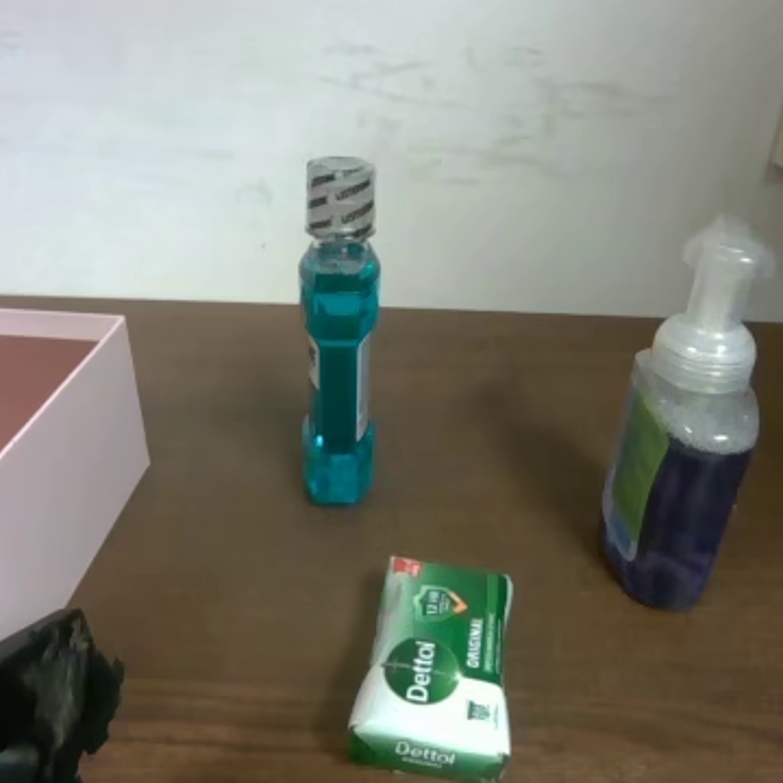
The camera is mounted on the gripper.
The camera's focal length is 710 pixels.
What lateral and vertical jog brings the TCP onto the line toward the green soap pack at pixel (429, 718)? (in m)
0.003 metres left, 0.133 metres down

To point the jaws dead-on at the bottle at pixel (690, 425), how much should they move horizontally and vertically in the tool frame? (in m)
0.106 metres right, 0.065 metres down

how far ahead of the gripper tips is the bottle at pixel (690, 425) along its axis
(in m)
0.191 metres

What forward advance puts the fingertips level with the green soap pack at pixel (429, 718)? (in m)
0.102 metres

